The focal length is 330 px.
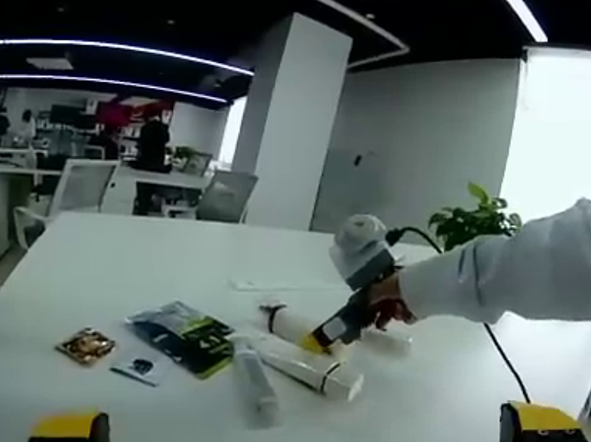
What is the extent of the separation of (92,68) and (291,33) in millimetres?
3909

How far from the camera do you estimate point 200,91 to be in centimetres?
548.4

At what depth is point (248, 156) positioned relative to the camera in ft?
10.545

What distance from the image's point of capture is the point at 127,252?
66.1 centimetres

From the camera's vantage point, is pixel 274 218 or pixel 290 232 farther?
pixel 274 218

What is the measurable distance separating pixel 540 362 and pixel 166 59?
596.1cm

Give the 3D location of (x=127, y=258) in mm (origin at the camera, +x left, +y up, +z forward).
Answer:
(358, -72, 624)

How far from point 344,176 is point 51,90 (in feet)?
17.063

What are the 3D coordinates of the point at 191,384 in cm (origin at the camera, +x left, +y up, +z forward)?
(11.5, -17.2, 30.5)

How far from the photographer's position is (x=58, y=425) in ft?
0.225

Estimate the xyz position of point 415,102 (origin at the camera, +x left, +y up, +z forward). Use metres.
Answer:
(-1.287, 1.326, 3.233)

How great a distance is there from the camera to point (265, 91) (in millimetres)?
3075

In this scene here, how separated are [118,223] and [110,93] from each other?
17.050 feet

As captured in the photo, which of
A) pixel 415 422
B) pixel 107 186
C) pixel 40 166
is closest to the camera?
pixel 415 422

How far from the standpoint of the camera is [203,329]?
0.417 m

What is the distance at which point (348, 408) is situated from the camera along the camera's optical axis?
0.314m

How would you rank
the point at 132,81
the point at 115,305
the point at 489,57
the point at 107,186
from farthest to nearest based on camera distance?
the point at 132,81 > the point at 489,57 > the point at 107,186 > the point at 115,305

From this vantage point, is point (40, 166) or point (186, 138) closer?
point (40, 166)

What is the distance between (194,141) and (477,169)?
4673 mm

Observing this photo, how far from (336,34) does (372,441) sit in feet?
11.635

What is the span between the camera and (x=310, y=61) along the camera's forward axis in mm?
2978

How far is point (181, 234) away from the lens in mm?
912

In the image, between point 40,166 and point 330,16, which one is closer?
point 40,166
